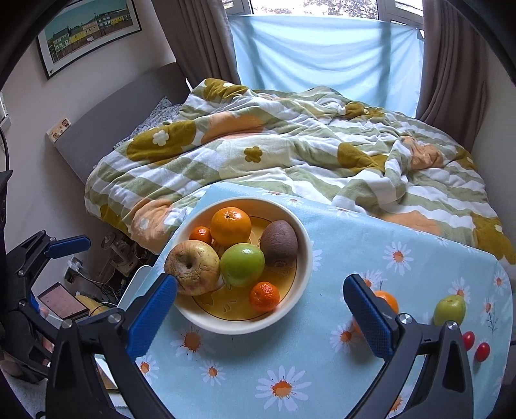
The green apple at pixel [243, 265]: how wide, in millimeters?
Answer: Approx. 54 millimeters.
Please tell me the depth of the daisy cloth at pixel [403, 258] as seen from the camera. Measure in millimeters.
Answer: Approx. 236 millimeters.
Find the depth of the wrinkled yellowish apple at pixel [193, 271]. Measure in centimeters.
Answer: Approx. 21.7 centimeters.
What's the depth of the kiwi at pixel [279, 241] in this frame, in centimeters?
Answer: Approx. 24.3 centimeters.
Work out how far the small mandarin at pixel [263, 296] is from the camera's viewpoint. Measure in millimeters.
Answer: Approx. 212 millimeters.
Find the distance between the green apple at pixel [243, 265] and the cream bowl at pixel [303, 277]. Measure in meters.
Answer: Approx. 0.072 meters.
